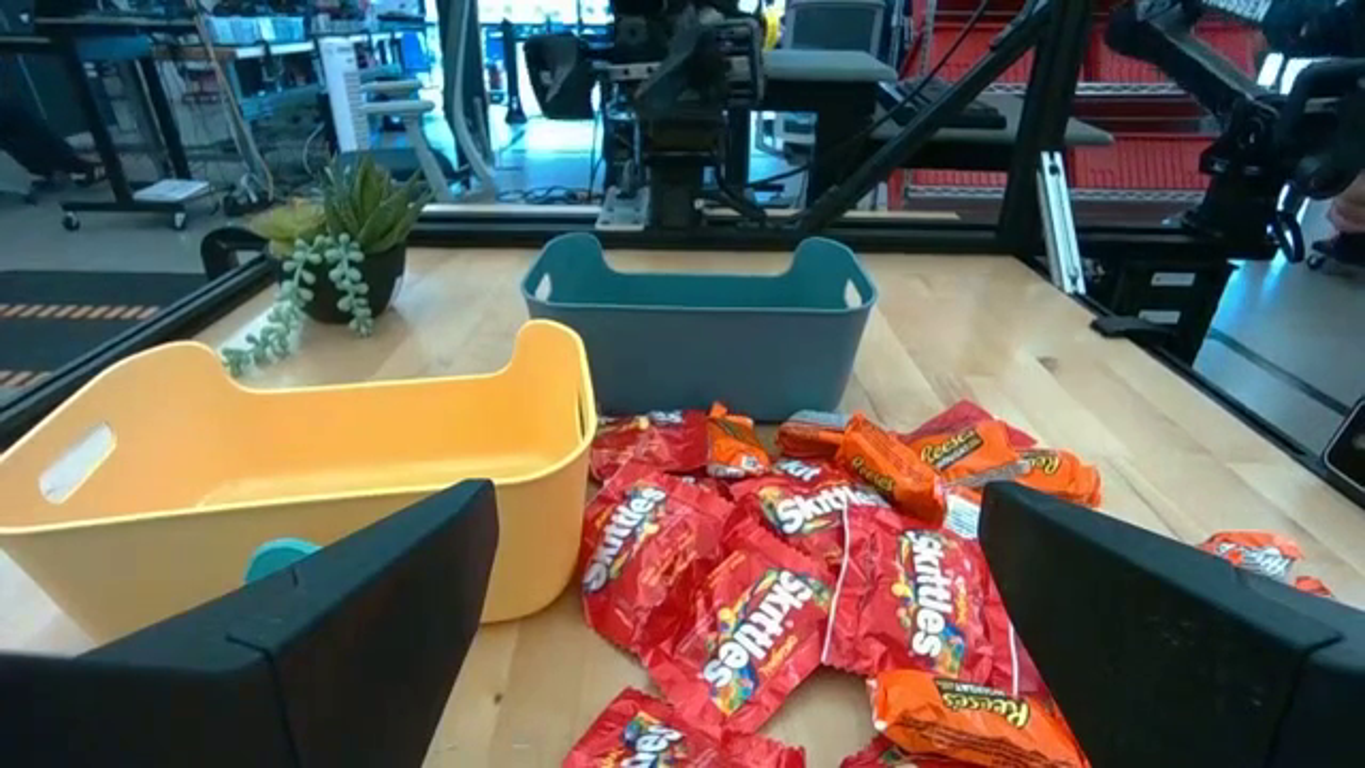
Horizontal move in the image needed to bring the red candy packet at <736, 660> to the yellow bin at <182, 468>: left.
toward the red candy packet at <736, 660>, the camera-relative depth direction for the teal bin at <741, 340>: closer
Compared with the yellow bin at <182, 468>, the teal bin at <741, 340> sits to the right in the photo.
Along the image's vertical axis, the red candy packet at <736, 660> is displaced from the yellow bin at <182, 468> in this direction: down.
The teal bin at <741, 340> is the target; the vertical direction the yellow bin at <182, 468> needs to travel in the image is up.
